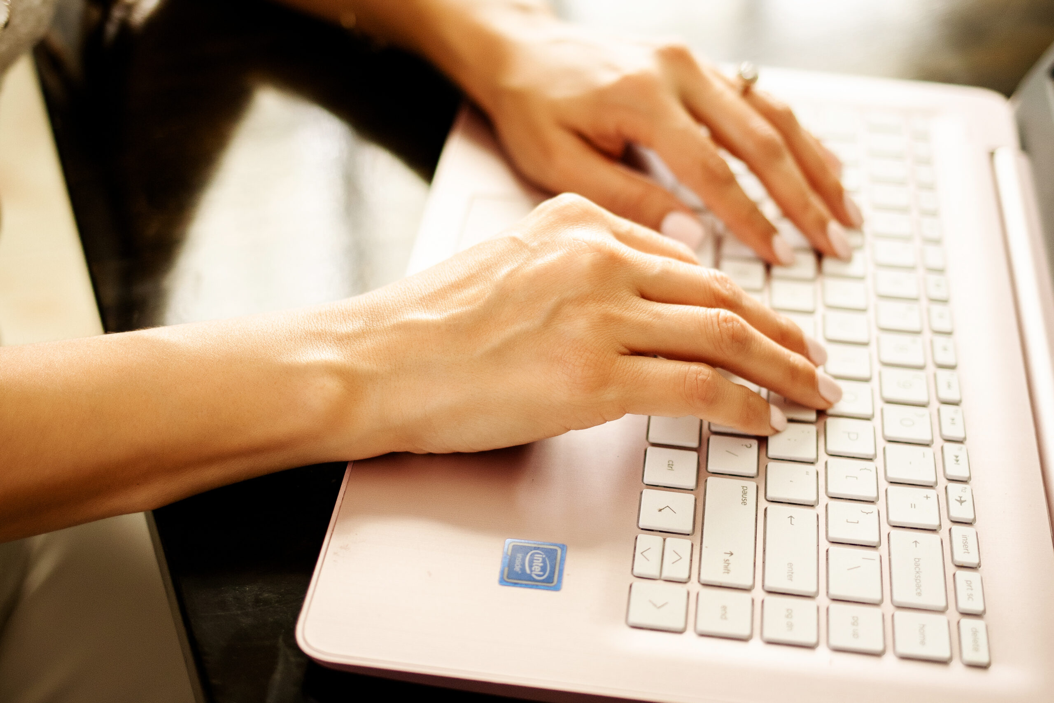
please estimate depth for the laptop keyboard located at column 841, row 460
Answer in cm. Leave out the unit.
33.9
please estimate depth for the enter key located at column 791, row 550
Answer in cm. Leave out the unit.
31.7
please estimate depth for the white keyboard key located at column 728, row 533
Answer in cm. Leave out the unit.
32.0
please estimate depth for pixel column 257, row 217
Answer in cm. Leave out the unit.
44.0
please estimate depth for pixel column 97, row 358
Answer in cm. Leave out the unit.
32.6
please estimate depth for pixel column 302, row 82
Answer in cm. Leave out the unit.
49.5
